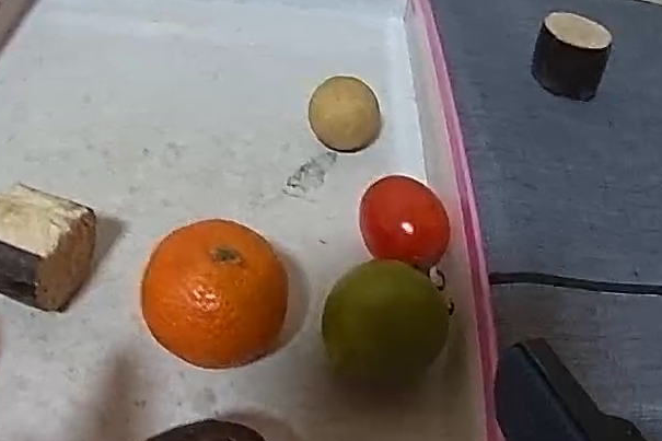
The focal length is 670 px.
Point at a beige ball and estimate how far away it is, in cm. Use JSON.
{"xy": [345, 119], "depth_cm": 22.9}
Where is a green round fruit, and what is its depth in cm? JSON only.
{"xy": [387, 322], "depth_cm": 15.9}
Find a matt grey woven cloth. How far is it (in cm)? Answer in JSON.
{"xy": [649, 243], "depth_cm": 21.1}
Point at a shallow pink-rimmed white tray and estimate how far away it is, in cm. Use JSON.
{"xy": [138, 80], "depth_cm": 26.9}
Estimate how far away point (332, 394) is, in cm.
17.2
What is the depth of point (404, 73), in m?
0.277
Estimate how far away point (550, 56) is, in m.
0.268
